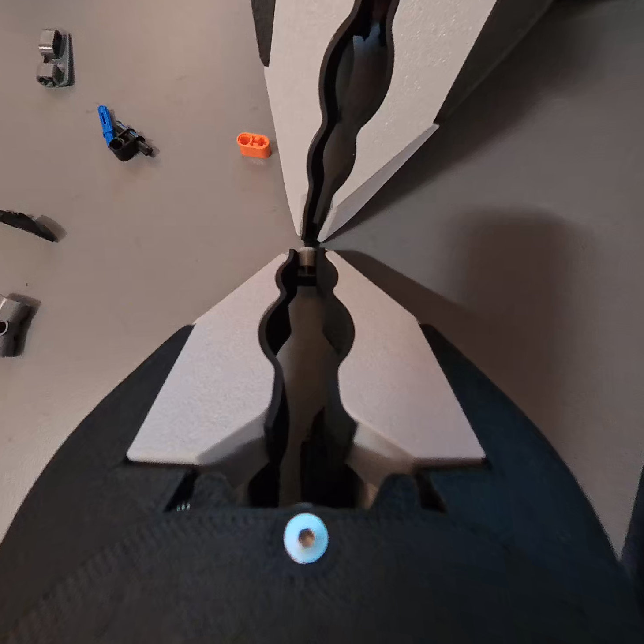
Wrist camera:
The straight-line distance between the black connector located at (121, 139) and the orange short beam located at (254, 145) is 65 mm.
Measured from the camera, the surface at (79, 328) is 151 mm away.
The estimated depth of the orange short beam located at (254, 145) from the camera is 158 mm.
The surface at (603, 389) sits deeper in the scene than the surface at (424, 46), by 52 mm.
Of the surface at (287, 347) and the surface at (341, 623), the one farther from the camera is the surface at (287, 347).
Measured from the camera, the black connector located at (121, 139) is 159 mm away.
The estimated distance from the surface at (97, 384) to the surface at (603, 389) is 208 mm.
